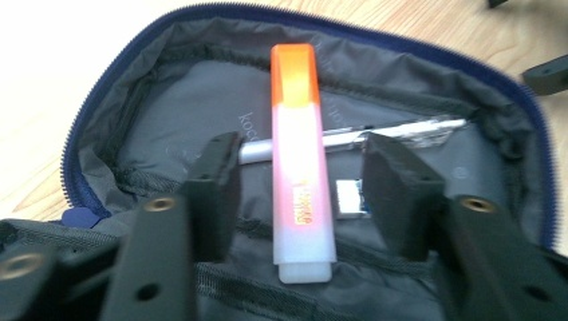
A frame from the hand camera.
Checking: how far is the pen at (402, 129) from my camera right now (centimeters)? Reply in plain English.

Roughly 15.7 cm.

What would you say the width of the highlighter at (302, 166) is (centimeters)? Reply in plain English.

That'd be about 2.4 cm.

